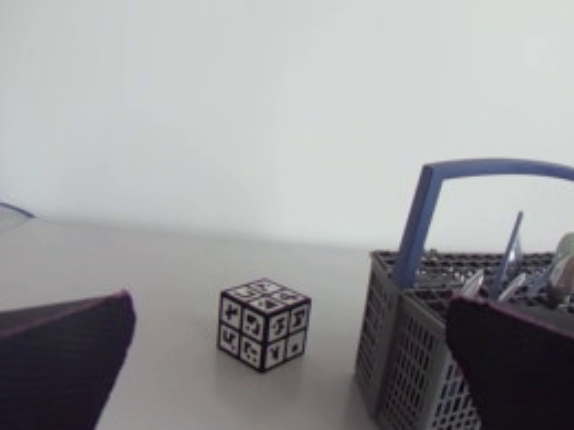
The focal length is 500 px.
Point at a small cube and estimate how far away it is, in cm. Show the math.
Location: (263, 309)
Opposite edges: (219, 319), (305, 331)
Apparent span = sqrt((305 - 219)^2 + (331 - 319)^2) = 87 px
Actual span: about 7.9 cm
Depth = focal length * actual span / apparent span = 500 * 7.9 / 87 = 45.4 cm
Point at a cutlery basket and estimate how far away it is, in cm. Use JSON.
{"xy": [411, 384], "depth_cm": 31.6}
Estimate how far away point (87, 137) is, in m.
0.766
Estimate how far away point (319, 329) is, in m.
0.522
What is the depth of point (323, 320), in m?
0.542
